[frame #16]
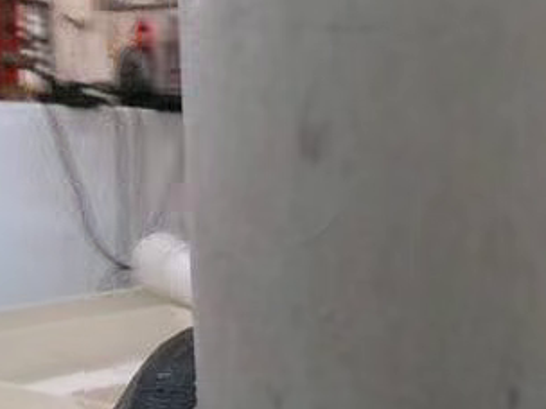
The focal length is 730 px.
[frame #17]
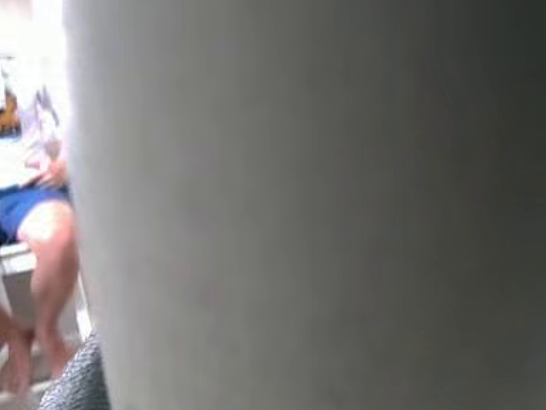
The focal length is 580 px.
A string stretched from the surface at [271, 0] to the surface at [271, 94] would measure 7 mm.
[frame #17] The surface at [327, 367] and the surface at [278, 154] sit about 21 mm from each other.
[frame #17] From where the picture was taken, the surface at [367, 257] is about 50 mm away.
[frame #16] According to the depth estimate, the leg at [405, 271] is 52 mm from the camera.
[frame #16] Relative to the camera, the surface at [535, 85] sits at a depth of 54 mm.
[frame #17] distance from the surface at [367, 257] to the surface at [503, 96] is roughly 17 mm
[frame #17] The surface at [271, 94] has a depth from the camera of 46 mm.
